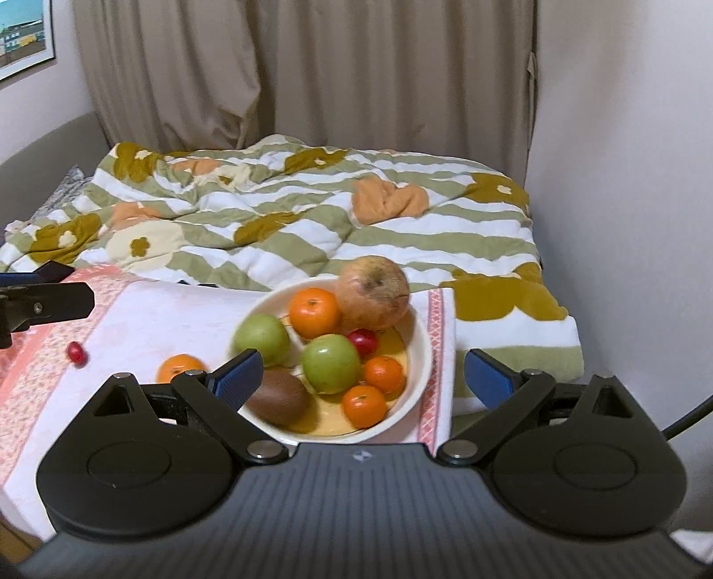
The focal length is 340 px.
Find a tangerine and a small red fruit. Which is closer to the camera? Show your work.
Tangerine: pixel (382, 370), depth ≈ 28.2 cm
Small red fruit: pixel (365, 340), depth ≈ 31.8 cm
Comparison: 28.2 < 31.8
Closer to the camera: tangerine
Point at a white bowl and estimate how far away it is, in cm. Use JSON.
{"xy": [276, 304], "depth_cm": 36.2}
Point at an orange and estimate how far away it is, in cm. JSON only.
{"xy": [365, 409], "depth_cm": 25.9}
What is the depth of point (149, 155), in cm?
104.0
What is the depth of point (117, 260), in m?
0.769
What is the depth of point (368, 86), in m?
1.210
